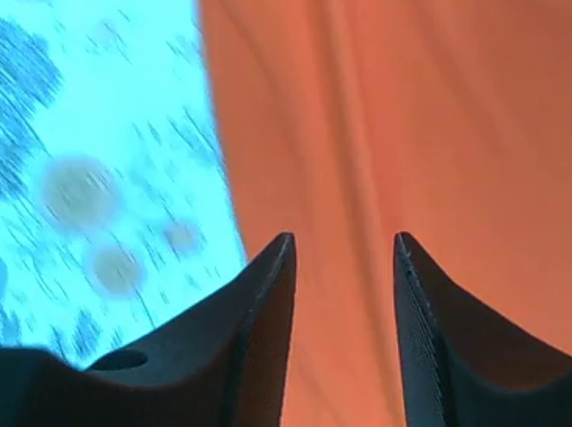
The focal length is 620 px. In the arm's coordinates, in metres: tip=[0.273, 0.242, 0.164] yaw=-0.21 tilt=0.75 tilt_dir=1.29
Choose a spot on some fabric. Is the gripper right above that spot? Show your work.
Fabric: at (527, 22)
Where the gripper would land: (324, 165)
Error right in the picture ≈ 0.098 m
Error up in the picture ≈ 0.070 m
Picture right, in the arm's axes = (cos(yaw), sin(yaw)) = (cos(-0.21), sin(-0.21)) = (0.978, -0.208)
Picture up, in the arm's axes = (-sin(yaw), cos(yaw)) = (0.208, 0.978)
Move = error right * picture right + error up * picture up = 0.098 * (0.978, -0.208) + 0.070 * (0.208, 0.978) = (0.110, 0.048) m
New position = tip + move = (0.273, 0.242) + (0.110, 0.048) = (0.383, 0.290) m
Length of the move = sqrt(0.110^2 + 0.048^2) = 0.120 m
Lined up (within 0.02 m)? 0.120 >= 0.02, so no
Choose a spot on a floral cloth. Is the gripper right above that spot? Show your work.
Floral cloth: at (39, 194)
Where the gripper would land: (324, 165)
Error right in the picture ≈ -0.137 m
Error up in the picture ≈ -0.014 m
Picture right, in the arm's axes = (cos(yaw), sin(yaw)) = (cos(-0.21), sin(-0.21)) = (0.978, -0.208)
Picture up, in the arm's axes = (-sin(yaw), cos(yaw)) = (0.208, 0.978)
Move = error right * picture right + error up * picture up = -0.137 * (0.978, -0.208) + (-0.014) * (0.208, 0.978) = (-0.137, 0.015) m
New position = tip + move = (0.273, 0.242) + (-0.137, 0.015) = (0.136, 0.257) m
Length of the move = sqrt((-0.137)^2 + 0.015^2) = 0.138 m
Lined up (within 0.02 m)? 0.138 >= 0.02, so no
